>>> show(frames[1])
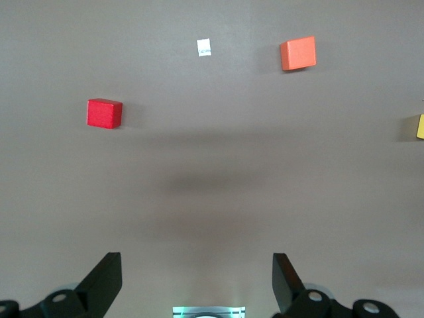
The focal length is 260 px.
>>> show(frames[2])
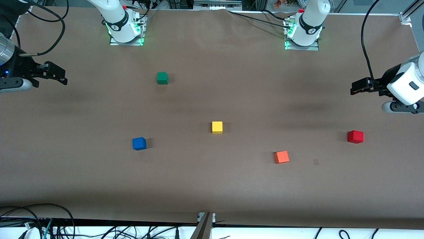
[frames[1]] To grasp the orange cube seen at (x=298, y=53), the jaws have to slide right.
